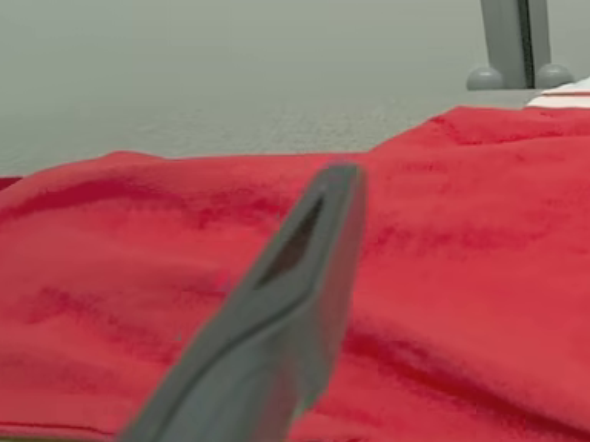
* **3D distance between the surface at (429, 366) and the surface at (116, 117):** 371 millimetres.
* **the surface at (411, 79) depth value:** 770 millimetres.
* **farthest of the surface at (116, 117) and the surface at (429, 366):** The surface at (116, 117).
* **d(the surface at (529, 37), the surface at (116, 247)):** 505 millimetres.
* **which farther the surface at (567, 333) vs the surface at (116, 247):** The surface at (116, 247).
